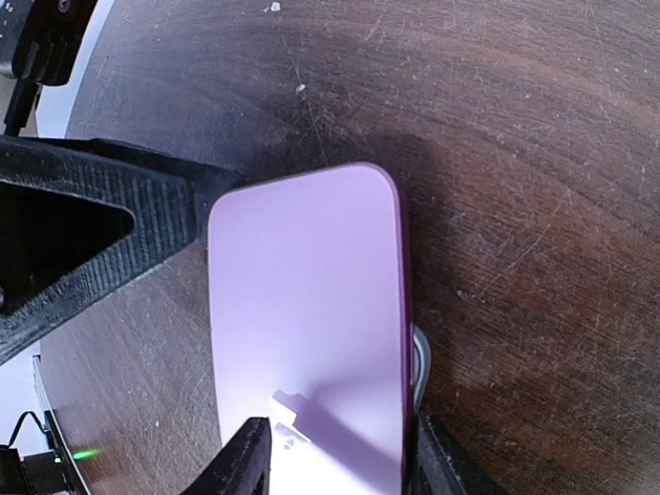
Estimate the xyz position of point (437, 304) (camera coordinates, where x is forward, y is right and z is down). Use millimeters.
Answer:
(95, 30, 16)

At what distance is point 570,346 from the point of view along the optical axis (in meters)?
0.073

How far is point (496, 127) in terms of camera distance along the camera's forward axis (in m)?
0.087

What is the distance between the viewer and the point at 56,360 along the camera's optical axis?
1.111 ft

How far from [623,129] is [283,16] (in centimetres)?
14.0

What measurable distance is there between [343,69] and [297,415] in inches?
4.52

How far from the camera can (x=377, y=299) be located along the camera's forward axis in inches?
3.43

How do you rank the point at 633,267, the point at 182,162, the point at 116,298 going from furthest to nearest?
1. the point at 116,298
2. the point at 182,162
3. the point at 633,267

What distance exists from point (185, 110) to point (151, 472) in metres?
0.234

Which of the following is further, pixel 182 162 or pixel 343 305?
pixel 182 162

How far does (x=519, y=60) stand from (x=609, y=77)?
0.087 ft

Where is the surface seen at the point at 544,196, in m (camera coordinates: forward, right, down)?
(0.079, 0.055, -0.013)

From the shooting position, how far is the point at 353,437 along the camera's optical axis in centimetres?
8.7

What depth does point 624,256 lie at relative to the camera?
2.62 inches

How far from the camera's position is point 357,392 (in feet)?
0.287

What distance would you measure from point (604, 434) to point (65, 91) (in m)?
0.586

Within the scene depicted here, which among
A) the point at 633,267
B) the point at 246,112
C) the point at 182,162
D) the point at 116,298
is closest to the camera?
the point at 633,267

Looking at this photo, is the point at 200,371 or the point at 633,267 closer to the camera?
the point at 633,267

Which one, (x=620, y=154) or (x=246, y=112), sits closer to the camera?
(x=620, y=154)

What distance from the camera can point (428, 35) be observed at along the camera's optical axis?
0.098m

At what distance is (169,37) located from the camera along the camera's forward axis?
198mm

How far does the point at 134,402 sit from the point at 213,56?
0.218m

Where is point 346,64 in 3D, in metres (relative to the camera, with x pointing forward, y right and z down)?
(0.115, 0.006, -0.065)
